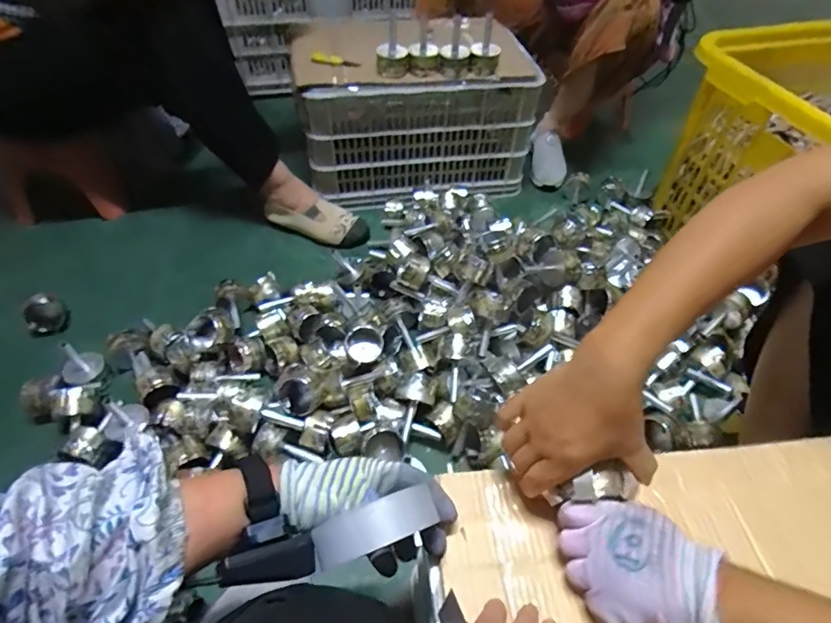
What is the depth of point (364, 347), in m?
0.78
